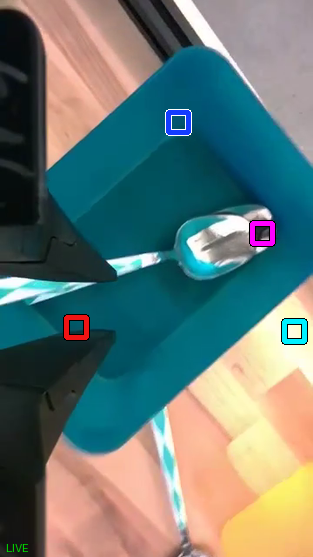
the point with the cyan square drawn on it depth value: 20.9 cm
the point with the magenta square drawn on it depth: 18.0 cm
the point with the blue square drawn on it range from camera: 18.8 cm
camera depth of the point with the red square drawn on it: 20.3 cm
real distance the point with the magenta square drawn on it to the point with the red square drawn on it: 14.2 cm
